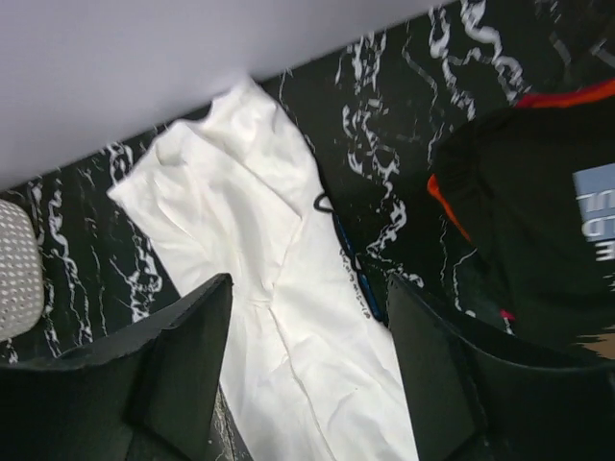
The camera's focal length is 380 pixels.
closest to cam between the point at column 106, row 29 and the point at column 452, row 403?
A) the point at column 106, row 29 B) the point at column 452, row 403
B)
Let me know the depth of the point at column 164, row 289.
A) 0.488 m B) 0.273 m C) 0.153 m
A)
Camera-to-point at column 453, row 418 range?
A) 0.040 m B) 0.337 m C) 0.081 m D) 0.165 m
C)
